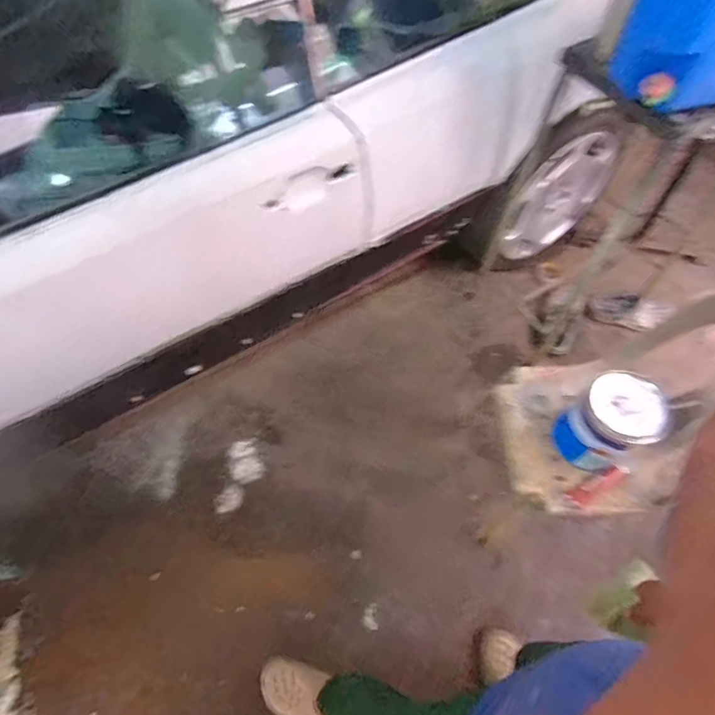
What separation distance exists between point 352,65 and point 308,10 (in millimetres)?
195

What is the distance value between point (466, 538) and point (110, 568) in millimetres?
1026

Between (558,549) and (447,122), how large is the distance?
116.5 centimetres

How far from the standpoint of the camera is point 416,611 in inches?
50.47

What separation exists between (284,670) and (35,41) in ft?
5.711

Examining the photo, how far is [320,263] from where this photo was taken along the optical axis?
4.118 feet

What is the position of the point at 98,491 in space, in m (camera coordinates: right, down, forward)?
(-0.768, 0.395, 1.421)

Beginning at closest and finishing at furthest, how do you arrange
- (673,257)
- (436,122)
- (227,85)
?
1. (436,122)
2. (227,85)
3. (673,257)

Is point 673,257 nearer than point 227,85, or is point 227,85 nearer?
point 227,85

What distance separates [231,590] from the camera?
1.295 m

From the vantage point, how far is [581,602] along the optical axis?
1231 millimetres

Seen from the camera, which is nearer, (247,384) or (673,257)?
(247,384)

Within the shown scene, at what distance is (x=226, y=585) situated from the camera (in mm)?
1300

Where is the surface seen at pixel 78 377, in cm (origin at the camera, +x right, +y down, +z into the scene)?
(-71.0, 5.0, 122.2)

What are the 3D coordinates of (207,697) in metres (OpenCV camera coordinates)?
(-0.388, 0.876, 1.237)

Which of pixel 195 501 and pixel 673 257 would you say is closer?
pixel 195 501

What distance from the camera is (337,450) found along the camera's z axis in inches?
59.60

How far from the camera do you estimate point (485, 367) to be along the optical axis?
5.456 feet

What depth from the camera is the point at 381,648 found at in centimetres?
123.9

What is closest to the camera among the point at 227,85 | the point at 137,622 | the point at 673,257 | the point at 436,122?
the point at 436,122

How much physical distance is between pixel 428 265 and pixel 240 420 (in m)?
0.846

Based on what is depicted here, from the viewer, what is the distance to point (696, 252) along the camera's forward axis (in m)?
1.872

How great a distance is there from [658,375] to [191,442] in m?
1.580
